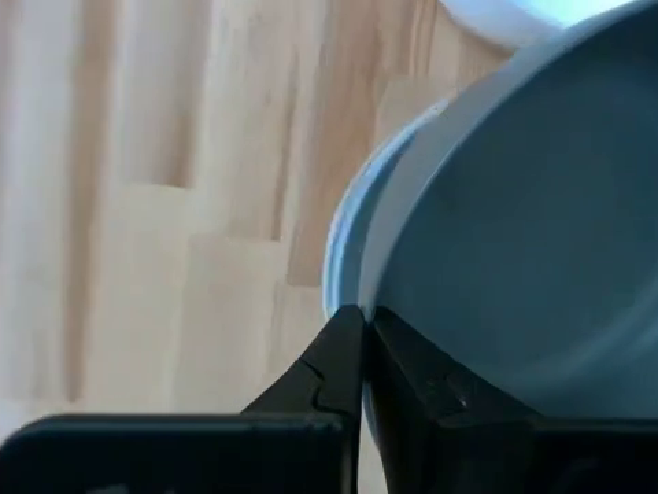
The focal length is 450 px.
The range from the camera to the point at (144, 295) is 9 inches.
Seen from the camera, the point at (400, 52) lies at a depth of 9 inches.
Measured in 3D, the distance from the point at (400, 52) to the point at (191, 305) is 7 inches.
The point at (329, 253) is at a depth of 9 inches.
Along the camera's viewing axis, the point at (155, 133) is 9 inches out.
The scene depth at the point at (191, 305) is 9 inches.
The distance from the camera to the point at (30, 214) is 8 inches.
